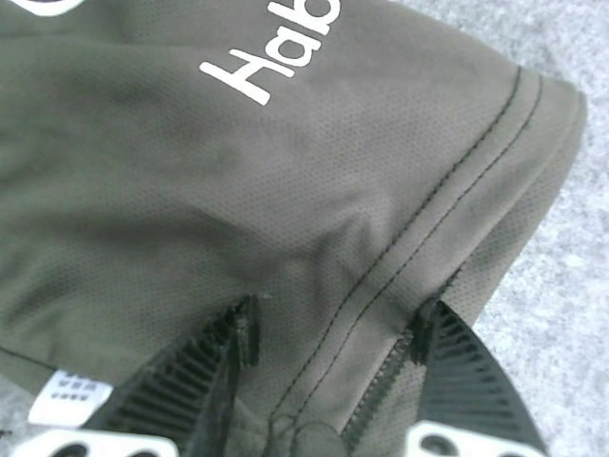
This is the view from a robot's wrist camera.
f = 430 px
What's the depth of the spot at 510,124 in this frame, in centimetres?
12.1 cm
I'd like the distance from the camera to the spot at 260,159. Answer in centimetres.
12.5 cm
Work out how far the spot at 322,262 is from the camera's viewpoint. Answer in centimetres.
12.3 cm
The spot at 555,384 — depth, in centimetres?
13.7 cm
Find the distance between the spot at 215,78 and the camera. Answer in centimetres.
12.6 cm
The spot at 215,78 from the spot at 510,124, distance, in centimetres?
8.5 cm
